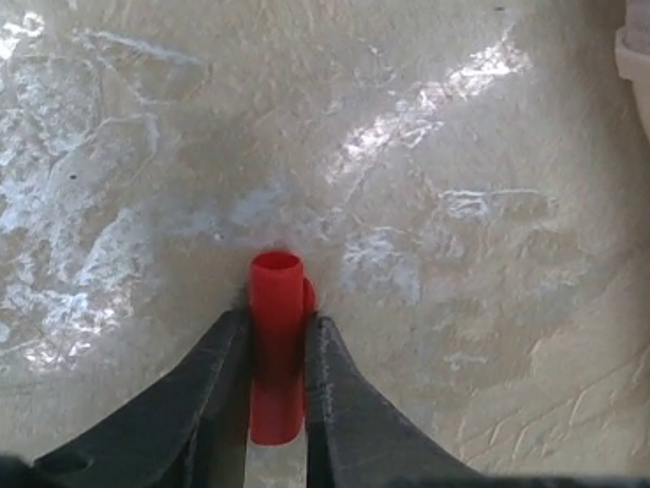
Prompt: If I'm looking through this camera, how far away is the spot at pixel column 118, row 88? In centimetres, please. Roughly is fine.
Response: about 13 centimetres

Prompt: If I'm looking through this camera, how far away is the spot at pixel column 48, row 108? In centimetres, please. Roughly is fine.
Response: about 13 centimetres

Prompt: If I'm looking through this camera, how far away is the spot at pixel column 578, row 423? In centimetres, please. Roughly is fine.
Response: about 17 centimetres

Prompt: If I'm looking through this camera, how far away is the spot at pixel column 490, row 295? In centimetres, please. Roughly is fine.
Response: about 16 centimetres

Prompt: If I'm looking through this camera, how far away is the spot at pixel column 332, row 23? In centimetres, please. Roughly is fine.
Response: about 13 centimetres

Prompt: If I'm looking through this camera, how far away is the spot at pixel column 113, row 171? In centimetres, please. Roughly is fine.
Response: about 14 centimetres

